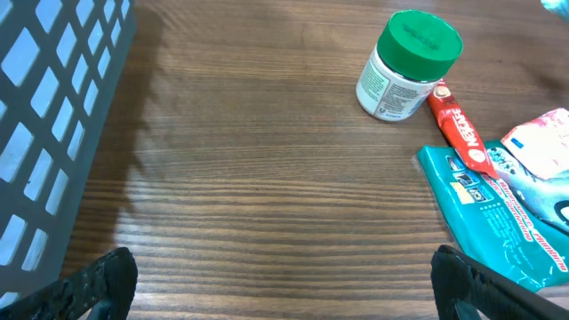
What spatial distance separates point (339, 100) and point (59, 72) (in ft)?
0.77

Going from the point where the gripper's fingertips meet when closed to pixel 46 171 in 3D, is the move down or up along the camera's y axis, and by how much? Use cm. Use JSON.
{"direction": "up", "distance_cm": 2.7}

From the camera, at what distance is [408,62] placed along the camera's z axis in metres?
0.23

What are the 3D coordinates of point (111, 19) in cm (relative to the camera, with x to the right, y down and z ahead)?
(-15.0, -12.1, 24.5)

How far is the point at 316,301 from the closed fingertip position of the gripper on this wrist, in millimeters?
131

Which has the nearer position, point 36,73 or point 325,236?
point 36,73

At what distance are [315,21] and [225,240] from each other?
0.29 meters

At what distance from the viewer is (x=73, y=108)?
0.20 meters

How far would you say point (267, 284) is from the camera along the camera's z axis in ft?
0.68

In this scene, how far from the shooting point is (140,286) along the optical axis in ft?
0.64

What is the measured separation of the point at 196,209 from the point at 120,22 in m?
0.19

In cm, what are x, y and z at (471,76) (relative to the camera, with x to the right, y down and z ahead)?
(22.9, -10.3, 35.3)

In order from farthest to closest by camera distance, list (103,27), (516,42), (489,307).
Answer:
1. (516,42)
2. (103,27)
3. (489,307)

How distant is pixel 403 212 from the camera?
0.25m

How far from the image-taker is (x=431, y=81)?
0.810 feet

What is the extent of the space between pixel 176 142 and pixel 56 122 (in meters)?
0.09

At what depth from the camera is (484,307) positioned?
68 millimetres

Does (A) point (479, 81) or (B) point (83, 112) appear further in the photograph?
(A) point (479, 81)

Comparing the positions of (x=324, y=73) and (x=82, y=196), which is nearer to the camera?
(x=82, y=196)

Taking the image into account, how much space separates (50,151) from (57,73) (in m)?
0.05

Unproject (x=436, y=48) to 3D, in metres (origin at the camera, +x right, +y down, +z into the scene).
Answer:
(0.122, -0.091, 0.233)

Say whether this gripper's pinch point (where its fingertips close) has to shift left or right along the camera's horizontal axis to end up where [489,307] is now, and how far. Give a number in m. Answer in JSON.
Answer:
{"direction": "right", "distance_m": 0.049}

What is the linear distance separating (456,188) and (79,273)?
10.54 inches

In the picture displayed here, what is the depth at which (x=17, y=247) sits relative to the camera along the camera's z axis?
0.491ft

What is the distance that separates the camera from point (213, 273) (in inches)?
8.07

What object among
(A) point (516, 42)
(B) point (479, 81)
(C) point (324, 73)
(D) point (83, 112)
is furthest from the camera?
(A) point (516, 42)

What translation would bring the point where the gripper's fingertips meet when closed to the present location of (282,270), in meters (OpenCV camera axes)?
(-0.002, 0.048, 0.117)
